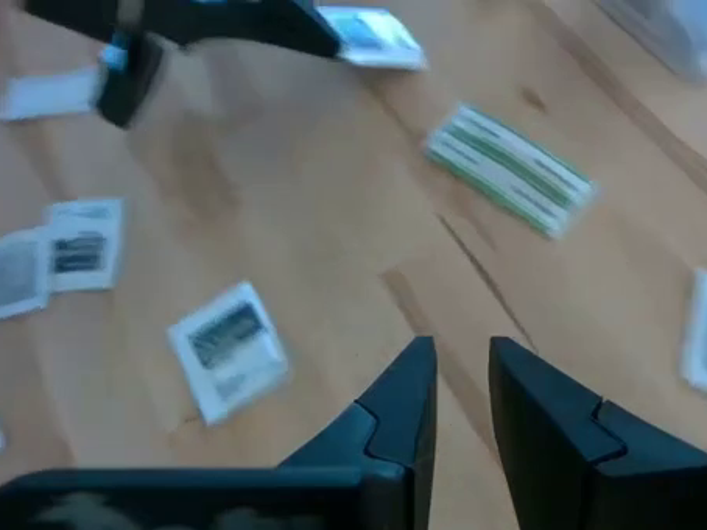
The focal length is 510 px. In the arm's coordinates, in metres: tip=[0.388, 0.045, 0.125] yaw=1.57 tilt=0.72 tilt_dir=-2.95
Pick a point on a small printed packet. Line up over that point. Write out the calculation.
Small printed packet: pixel (225, 340)
Where the gripper would land: (494, 414)
Gap right in the picture ≈ -0.135 m
Gap up in the picture ≈ 0.037 m
Picture right, in the arm's axes = (cos(yaw), sin(yaw)) = (cos(1.57), sin(1.57)) = (0.001, 1.000)
Picture up, in the arm's axes = (-sin(yaw), cos(yaw)) = (-1.000, 0.001)
Move = gap right × picture right + gap up × picture up = -0.135 × (0.001, 1.000) + 0.037 × (-1.000, 0.001) = (-0.037, -0.135) m
Target = tip + move = (0.388, 0.045) + (-0.037, -0.135) = (0.351, -0.090) m
Length of the move = √((-0.037)² + (-0.135)²) = 0.140 m
Lined up to begin with (within 0.02 m)? 0.140 ≥ 0.02, so no
